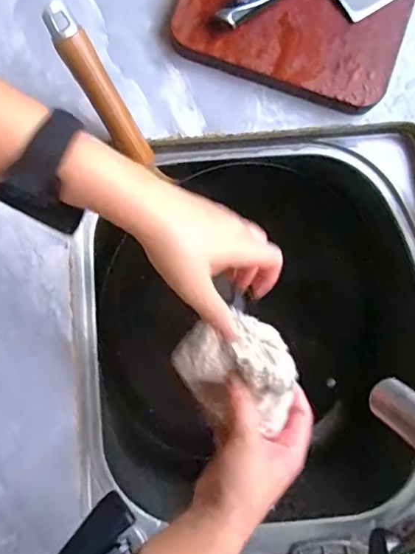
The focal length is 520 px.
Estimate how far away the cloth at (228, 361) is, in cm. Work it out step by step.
Edge pixels: (199, 321), (276, 436)
True span ≈ 11.7 cm
Span in pixels = √((276 − 199)² + (436 − 321)²) = 138 px
Depth = focal length × true span ÷ span in pixels = 520 × 11.7 ÷ 138 = 44.1 cm
